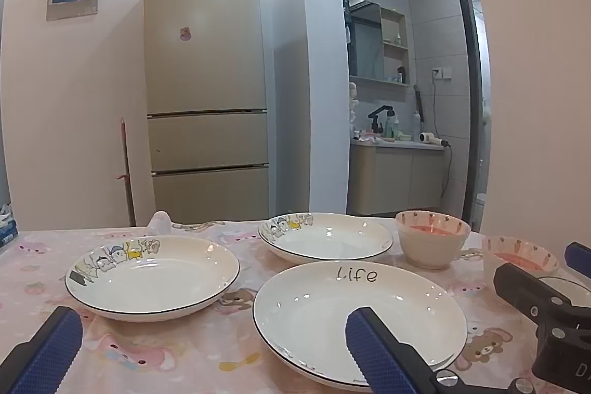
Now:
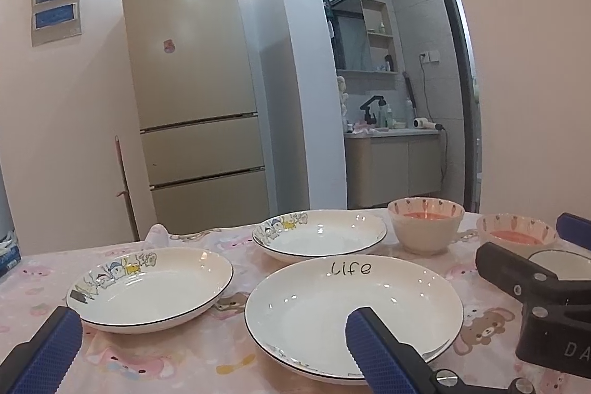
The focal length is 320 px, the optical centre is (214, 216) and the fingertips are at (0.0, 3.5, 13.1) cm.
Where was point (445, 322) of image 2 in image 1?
[449, 337]
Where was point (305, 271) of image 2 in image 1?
[312, 273]
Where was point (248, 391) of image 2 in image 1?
[252, 390]
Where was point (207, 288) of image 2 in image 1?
[212, 281]
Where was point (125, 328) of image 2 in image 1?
[125, 315]
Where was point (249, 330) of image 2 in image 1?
[257, 329]
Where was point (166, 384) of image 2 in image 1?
[166, 377]
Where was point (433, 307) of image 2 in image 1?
[437, 321]
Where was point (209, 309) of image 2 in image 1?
[214, 303]
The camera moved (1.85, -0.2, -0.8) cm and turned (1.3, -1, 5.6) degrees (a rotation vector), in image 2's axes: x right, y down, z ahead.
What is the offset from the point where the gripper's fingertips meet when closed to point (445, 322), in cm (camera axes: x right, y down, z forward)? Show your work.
Match in image 1: (449, 337)
Lens distortion: too large to triangulate
Depth by eye ≈ 21.5 cm
Right of the camera ≈ 20.2 cm
Down from the camera ≈ 9.3 cm
From the fingertips = (right, down, depth) - fingertips = (20.2, 9.3, 21.5) - (0.0, 3.5, 13.1) = (20.2, 5.8, 8.4) cm
If I closed now, would that point be between the fingertips? no
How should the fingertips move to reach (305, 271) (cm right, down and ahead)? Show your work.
Match in image 1: (312, 273)
Lens distortion: too large to triangulate
Depth by eye ≈ 34.9 cm
Right of the camera ≈ 10.3 cm
Down from the camera ≈ 6.2 cm
From the fingertips = (right, down, depth) - fingertips = (10.3, 6.2, 34.9) - (0.0, 3.5, 13.1) = (10.3, 2.7, 21.8) cm
If I closed now, would that point be between the fingertips? no
